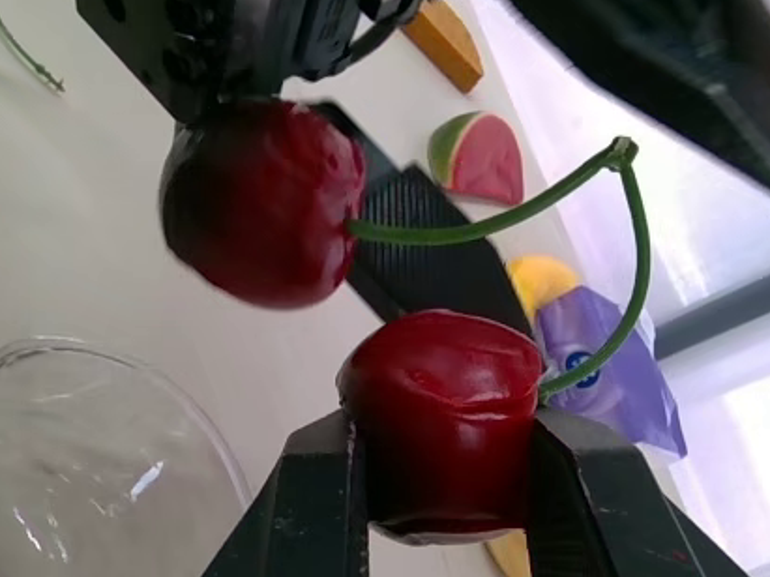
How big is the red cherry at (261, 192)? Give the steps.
True span ≈ 2.8 cm
Opposite edges: (245, 300), (276, 101)
Apparent span = √((276 − 245)² + (300 − 101)²) = 201 px
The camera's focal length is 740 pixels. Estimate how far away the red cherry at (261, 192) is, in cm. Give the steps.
Depth = focal length × true span / apparent span = 740 × 2.8 / 201 = 10.3 cm
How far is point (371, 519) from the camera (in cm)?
9.1
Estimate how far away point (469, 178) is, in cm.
55.4
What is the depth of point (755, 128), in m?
0.08
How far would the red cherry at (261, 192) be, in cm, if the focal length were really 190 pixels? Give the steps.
Depth = focal length × true span / apparent span = 190 × 2.8 / 201 = 2.6 cm
